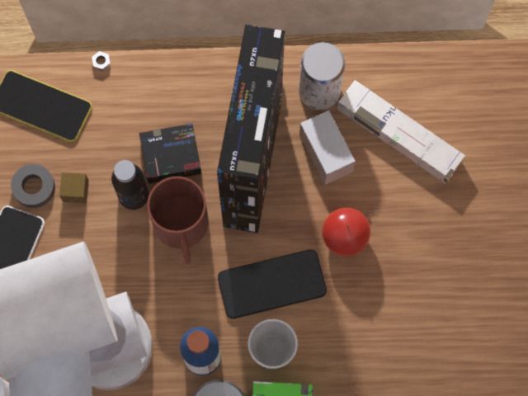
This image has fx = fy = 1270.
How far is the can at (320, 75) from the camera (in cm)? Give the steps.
Actual span ≈ 6.4 cm
Edges: (299, 74), (342, 78)
Span in the image = √((342 - 299)² + (78 - 74)²) = 43 px
Depth = focal length × actual span / span in the image = 1270 × 6.4 / 43 = 189.0 cm
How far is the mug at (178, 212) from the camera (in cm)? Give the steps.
Actual span ≈ 11.0 cm
Edges: (152, 188), (204, 235)
Span in the image = √((204 - 152)² + (235 - 188)²) = 70 px
Depth = focal length × actual span / span in the image = 1270 × 11.0 / 70 = 199.6 cm
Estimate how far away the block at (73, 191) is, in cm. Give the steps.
Actual span ≈ 4.4 cm
Edges: (72, 202), (75, 174)
Span in the image = √((75 - 72)² + (202 - 174)²) = 28 px
Depth = focal length × actual span / span in the image = 1270 × 4.4 / 28 = 199.6 cm
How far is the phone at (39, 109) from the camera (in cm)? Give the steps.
Actual span ≈ 7.1 cm
Edges: (33, 127), (50, 85)
Span in the image = √((50 - 33)² + (127 - 85)²) = 45 px
Depth = focal length × actual span / span in the image = 1270 × 7.1 / 45 = 200.4 cm
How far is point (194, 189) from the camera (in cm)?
187.8
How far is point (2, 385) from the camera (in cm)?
175.9
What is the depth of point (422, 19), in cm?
265.8
